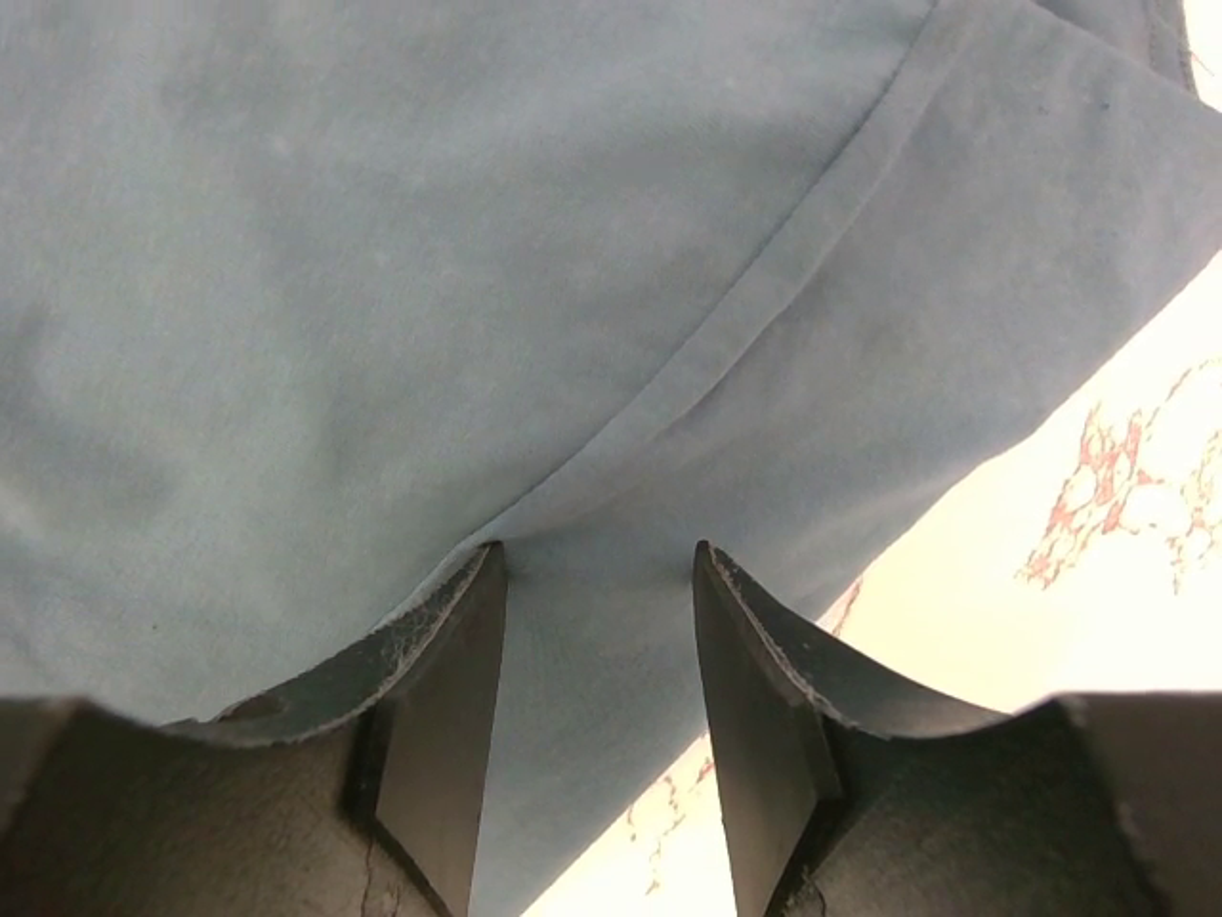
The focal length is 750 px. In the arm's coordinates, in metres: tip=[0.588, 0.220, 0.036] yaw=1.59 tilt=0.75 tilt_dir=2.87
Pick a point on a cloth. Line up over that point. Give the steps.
Cloth: at (388, 285)
Going straight down, the gripper lands at: (589, 555)
Error right in the picture ≈ -0.038 m
Error up in the picture ≈ 0.054 m
Picture right, in the arm's axes = (cos(yaw), sin(yaw)) = (cos(1.59), sin(1.59)) = (-0.019, 1.000)
Picture up, in the arm's axes = (-sin(yaw), cos(yaw)) = (-1.000, -0.019)
Move = error right × picture right + error up × picture up = -0.038 × (-0.019, 1.000) + 0.054 × (-1.000, -0.019) = (-0.053, -0.039) m
Goal = tip + move = (0.588, 0.220) + (-0.053, -0.039) = (0.535, 0.181) m
Distance to move = √((-0.053)² + (-0.039)²) = 0.066 m
Lined up before the move (within 0.02 m)? 0.066 ≥ 0.02, so no
